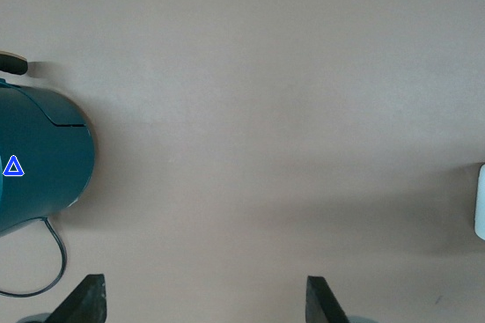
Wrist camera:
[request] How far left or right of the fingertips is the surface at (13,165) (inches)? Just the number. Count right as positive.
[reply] -9.5
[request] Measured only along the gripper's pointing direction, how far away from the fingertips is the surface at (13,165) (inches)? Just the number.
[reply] 9.3
